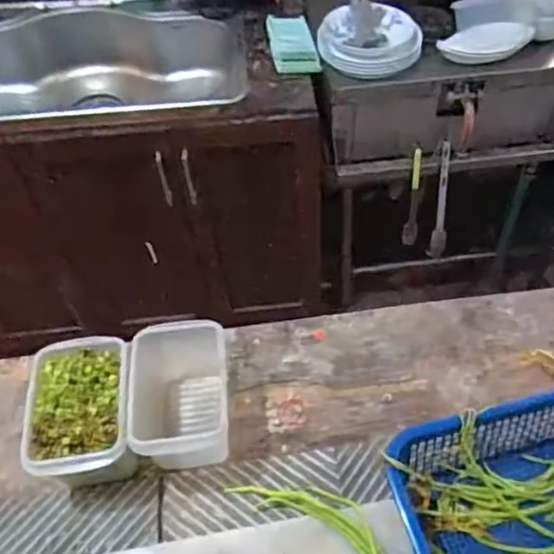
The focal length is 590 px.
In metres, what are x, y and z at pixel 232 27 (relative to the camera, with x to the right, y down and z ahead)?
(-0.111, -0.648, 1.622)

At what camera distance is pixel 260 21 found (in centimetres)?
149.9

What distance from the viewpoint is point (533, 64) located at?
1.342 meters

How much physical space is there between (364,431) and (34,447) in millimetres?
365

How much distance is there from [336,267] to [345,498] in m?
1.074

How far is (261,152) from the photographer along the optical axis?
1.462 metres

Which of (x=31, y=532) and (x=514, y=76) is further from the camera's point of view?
(x=514, y=76)

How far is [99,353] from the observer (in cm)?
70.2

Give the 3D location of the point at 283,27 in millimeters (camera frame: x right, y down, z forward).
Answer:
(20, -603, 1492)

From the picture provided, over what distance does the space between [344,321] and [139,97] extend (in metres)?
1.206

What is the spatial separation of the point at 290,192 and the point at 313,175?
0.073 metres

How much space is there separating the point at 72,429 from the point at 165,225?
95.8 centimetres

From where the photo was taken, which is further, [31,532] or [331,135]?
[331,135]

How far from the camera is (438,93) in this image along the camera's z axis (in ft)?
4.322

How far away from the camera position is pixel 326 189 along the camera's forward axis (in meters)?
1.517

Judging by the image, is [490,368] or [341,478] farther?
[490,368]

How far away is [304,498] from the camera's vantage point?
0.634 metres

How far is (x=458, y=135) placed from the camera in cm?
132.2

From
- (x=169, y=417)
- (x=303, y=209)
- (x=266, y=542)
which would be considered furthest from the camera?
(x=303, y=209)

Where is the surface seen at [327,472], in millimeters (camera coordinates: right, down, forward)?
(58, 226, 667)

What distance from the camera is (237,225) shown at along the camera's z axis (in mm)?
1572

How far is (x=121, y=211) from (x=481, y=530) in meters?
1.177

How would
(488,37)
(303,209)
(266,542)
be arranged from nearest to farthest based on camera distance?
(266,542) → (488,37) → (303,209)
